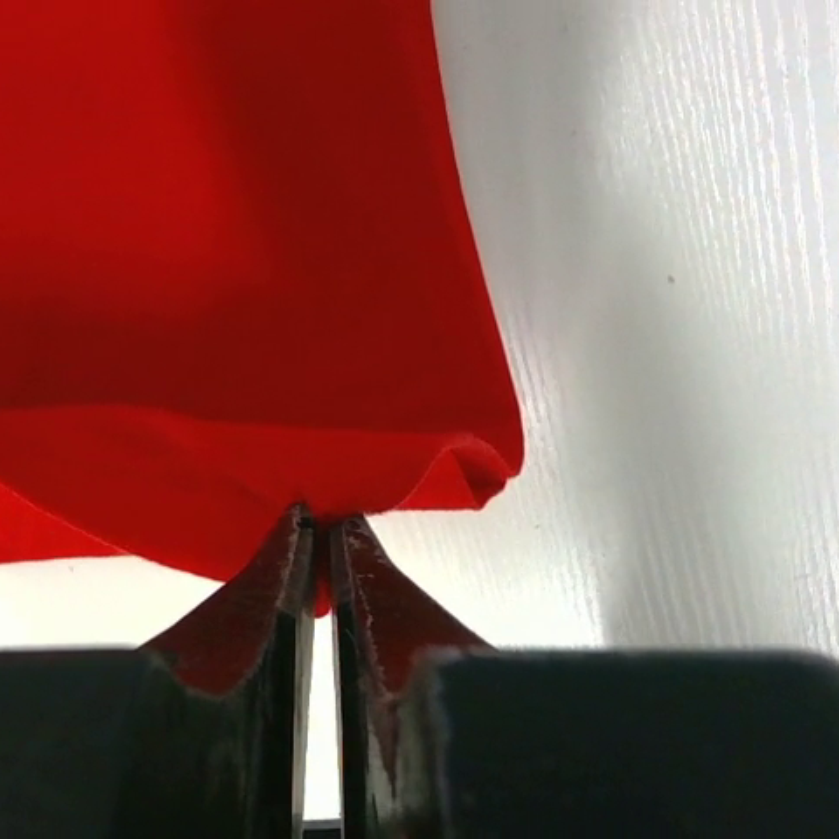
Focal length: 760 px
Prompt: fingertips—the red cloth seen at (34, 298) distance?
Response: approximately 5.5 in

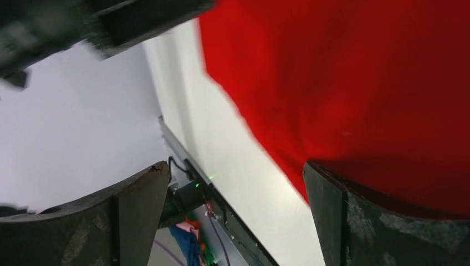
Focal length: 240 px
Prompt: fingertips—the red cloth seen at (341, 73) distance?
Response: approximately 3.2 in

